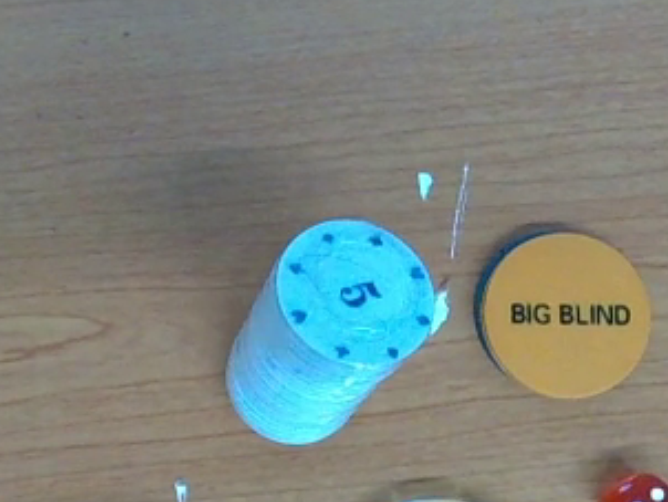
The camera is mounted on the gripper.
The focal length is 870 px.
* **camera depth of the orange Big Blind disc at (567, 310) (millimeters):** 249
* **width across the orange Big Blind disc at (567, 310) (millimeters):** 49
